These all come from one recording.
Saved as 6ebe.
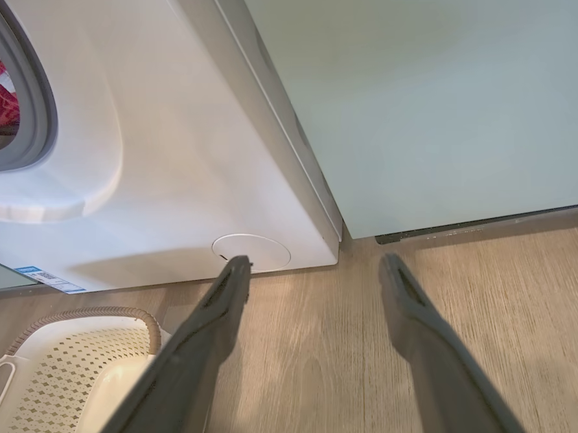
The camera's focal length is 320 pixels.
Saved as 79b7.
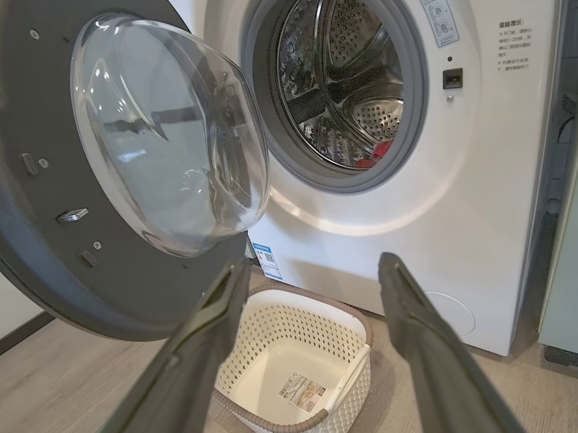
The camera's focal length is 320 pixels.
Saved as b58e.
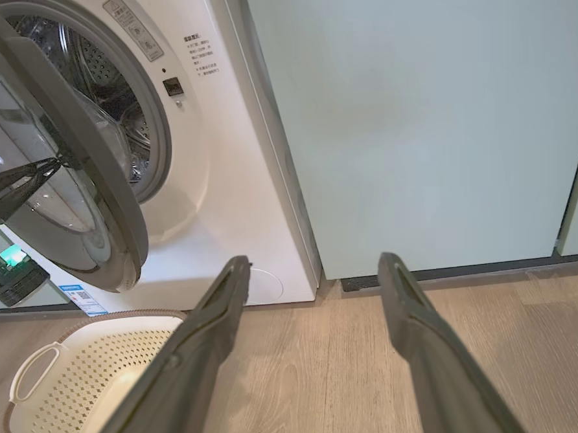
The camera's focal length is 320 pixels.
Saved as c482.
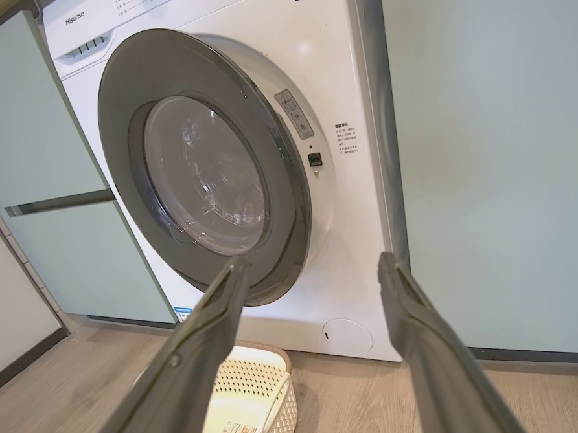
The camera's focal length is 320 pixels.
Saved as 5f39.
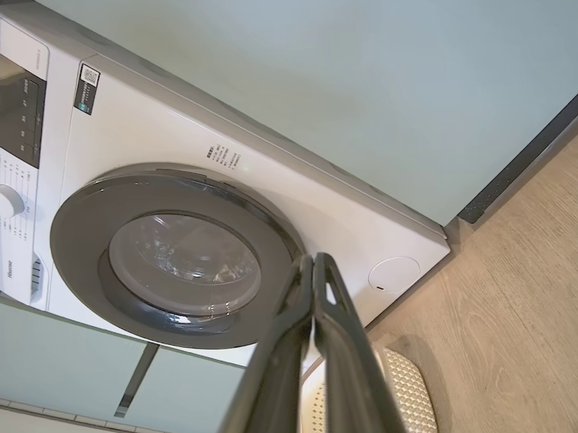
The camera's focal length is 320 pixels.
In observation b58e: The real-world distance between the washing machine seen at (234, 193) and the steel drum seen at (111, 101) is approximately 236 mm.
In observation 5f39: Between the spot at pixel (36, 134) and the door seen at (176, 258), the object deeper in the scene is the door seen at (176, 258).
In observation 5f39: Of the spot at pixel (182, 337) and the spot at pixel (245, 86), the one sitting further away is the spot at pixel (182, 337).
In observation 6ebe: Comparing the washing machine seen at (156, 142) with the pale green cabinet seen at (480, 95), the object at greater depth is the washing machine.
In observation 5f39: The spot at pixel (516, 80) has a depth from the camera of 454 mm.
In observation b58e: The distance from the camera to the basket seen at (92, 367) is 661 mm.
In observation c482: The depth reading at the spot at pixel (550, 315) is 506 mm.
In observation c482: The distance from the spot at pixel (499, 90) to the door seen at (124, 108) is 624 mm.
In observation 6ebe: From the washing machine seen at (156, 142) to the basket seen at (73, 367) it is 460 mm.
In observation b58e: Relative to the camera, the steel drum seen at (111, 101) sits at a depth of 504 mm.
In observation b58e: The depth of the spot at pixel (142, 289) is 742 mm.
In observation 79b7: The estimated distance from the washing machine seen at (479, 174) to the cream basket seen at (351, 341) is 368 mm.
